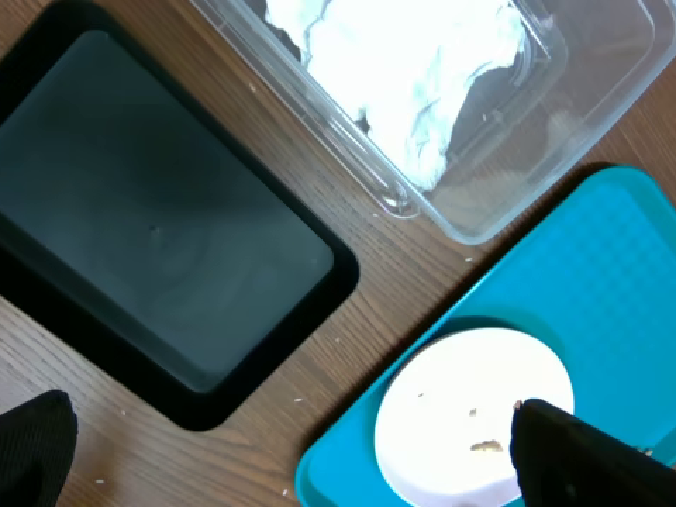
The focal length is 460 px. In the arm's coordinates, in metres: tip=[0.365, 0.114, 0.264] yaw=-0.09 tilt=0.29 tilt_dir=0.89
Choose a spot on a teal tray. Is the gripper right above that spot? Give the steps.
Teal tray: pixel (609, 286)
Spot straight below the gripper: (239, 223)
Offset right in the picture ≈ 0.333 m
Offset up in the picture ≈ -0.061 m
Picture right, in the arm's axes = (cos(yaw), sin(yaw)) = (cos(-0.09), sin(-0.09)) = (0.996, -0.090)
Picture up, in the arm's axes = (-sin(yaw), cos(yaw)) = (0.090, 0.996)
Move = offset right × picture right + offset up × picture up = 0.333 × (0.996, -0.090) + (-0.061) × (0.090, 0.996) = (0.326, -0.091) m
Target = tip + move = (0.365, 0.114) + (0.326, -0.091) = (0.691, 0.023) m
Distance to move = √(0.326² + (-0.091)²) = 0.338 m
Lined up (within 0.02 m)? 0.338 ≥ 0.02, so no
